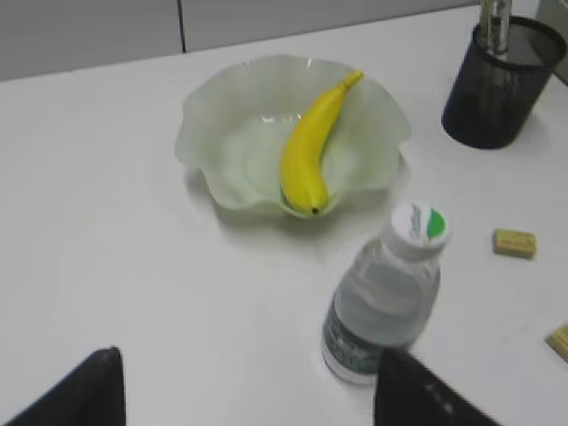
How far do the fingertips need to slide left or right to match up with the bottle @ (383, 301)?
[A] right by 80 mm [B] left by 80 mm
A

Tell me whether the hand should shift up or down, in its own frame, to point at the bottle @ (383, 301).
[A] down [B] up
A

